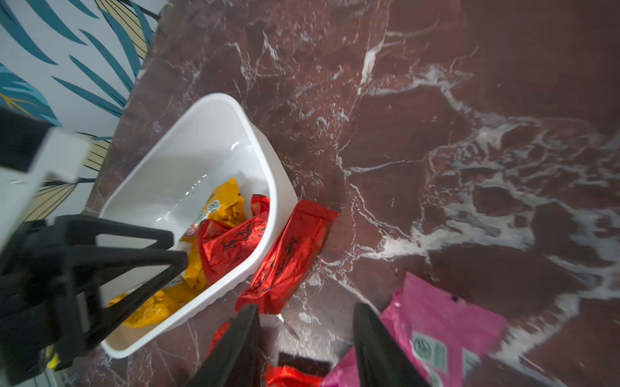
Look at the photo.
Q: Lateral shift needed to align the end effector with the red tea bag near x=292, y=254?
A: Roughly 0.4 in left.
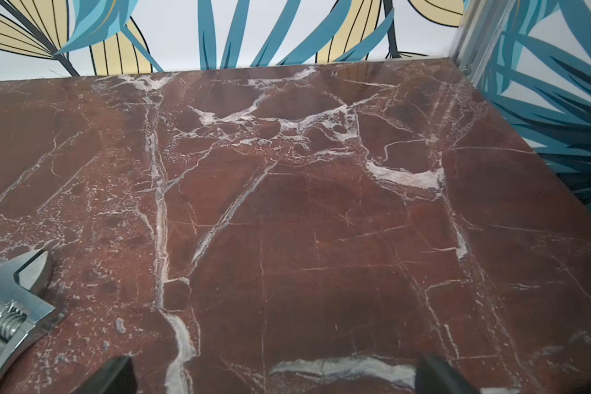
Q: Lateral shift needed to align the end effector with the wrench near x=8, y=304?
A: Roughly 6.3 in left.
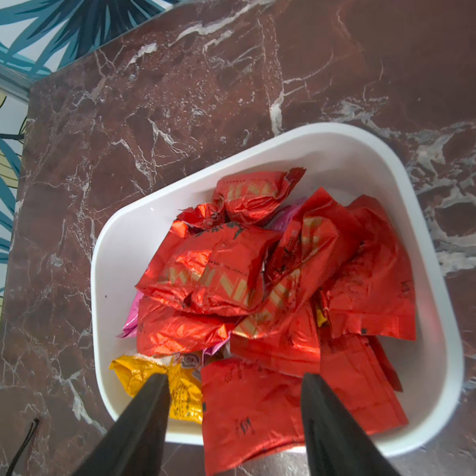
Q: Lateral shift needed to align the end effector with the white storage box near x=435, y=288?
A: Roughly 3.6 in right.
